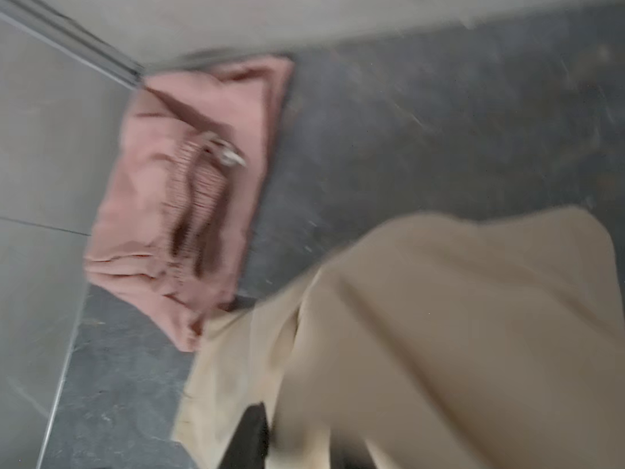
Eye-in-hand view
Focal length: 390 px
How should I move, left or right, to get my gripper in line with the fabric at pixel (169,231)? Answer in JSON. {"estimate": "left"}
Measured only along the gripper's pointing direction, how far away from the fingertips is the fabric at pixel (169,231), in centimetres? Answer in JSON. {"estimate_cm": 34.8}
